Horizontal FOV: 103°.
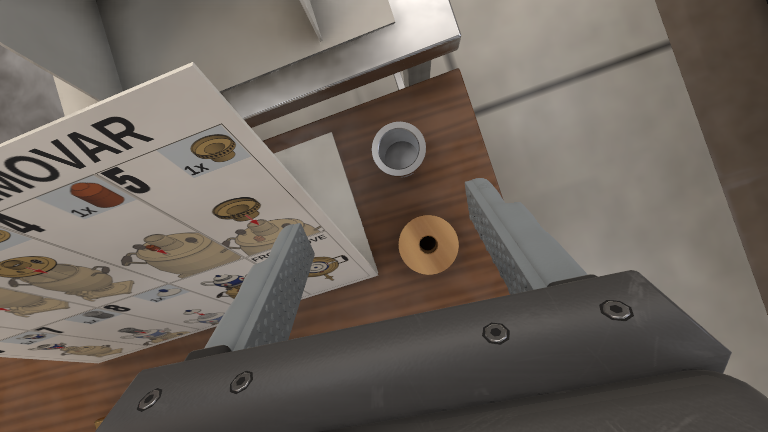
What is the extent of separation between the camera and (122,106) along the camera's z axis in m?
0.14

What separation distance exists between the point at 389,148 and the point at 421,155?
0.238 feet

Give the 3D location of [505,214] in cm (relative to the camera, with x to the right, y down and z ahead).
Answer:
(4.3, -0.1, 10.9)

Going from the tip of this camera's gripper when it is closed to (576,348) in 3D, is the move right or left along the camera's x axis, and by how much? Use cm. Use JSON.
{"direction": "right", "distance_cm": 3.0}

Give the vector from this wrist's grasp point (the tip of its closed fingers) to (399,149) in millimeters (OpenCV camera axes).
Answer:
(19, -85, 235)

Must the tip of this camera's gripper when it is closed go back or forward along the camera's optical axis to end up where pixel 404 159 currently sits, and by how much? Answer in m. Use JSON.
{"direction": "forward", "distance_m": 0.235}

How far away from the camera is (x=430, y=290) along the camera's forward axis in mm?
388

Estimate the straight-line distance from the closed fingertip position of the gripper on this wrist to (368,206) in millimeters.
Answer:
245

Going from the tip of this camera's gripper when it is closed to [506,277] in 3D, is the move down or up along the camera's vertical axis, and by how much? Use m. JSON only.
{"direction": "down", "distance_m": 0.019}

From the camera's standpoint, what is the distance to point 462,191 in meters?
0.38

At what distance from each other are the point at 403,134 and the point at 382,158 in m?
0.04

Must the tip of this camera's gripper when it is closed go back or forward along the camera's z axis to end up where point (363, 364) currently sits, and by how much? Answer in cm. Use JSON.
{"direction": "back", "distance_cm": 9.5}

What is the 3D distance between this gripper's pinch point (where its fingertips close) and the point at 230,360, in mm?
96

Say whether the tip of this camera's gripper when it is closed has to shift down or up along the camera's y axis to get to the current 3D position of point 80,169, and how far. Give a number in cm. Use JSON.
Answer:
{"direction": "up", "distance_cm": 2.7}

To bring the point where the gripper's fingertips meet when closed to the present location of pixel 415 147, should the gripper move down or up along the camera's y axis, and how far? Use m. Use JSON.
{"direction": "up", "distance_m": 0.087}

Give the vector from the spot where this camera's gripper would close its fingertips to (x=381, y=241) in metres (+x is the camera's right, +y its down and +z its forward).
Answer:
(-0.004, 0.031, 0.242)

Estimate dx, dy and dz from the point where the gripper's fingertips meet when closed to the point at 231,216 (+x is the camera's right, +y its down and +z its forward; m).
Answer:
(-0.113, -0.001, 0.076)

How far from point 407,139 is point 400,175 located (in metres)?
0.07

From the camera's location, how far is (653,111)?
99.6 centimetres

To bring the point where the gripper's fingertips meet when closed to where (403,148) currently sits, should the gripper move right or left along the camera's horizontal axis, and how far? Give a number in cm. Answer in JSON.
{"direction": "right", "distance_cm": 2.4}
